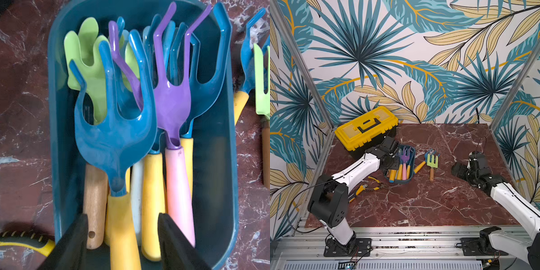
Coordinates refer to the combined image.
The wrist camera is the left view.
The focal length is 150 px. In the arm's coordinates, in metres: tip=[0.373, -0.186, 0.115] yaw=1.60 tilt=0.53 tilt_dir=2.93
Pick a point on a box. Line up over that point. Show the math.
Box: pixel (210, 175)
Where the gripper would land: (119, 206)
Offset right in the image: about 0.104 m
Offset up in the image: about 0.011 m
Image right, in the arm's axes = (cos(yaw), sin(yaw)) = (cos(1.60), sin(1.60)) = (-0.029, 1.000)
Image up, in the arm's axes = (-sin(yaw), cos(yaw)) = (-1.000, -0.029)
Move = offset right * image right + offset up * image up = 0.104 * (-0.029, 1.000) + 0.011 * (-1.000, -0.029) = (-0.014, 0.104) m
Target = tip + move = (0.373, -0.186) + (-0.014, 0.104) = (0.359, -0.082) m
Length of the move = sqrt((-0.014)^2 + 0.104^2) = 0.105 m
Already lined up (within 0.02 m)? 0.105 >= 0.02, so no
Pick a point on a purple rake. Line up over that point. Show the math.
Purple rake: pixel (171, 102)
Where the gripper would land: (119, 206)
Offset right in the image: about 0.051 m
Offset up in the image: about 0.080 m
Image right, in the arm's axes = (cos(yaw), sin(yaw)) = (cos(1.60), sin(1.60)) = (-0.029, 1.000)
Image up, in the arm's axes = (-sin(yaw), cos(yaw)) = (-1.000, -0.029)
Move = offset right * image right + offset up * image up = 0.051 * (-0.029, 1.000) + 0.080 * (-1.000, -0.029) = (-0.081, 0.049) m
Target = tip + move = (0.373, -0.186) + (-0.081, 0.049) = (0.292, -0.137) m
Length of the move = sqrt((-0.081)^2 + 0.049^2) = 0.095 m
Already lined up (within 0.02 m)? 0.095 >= 0.02, so no
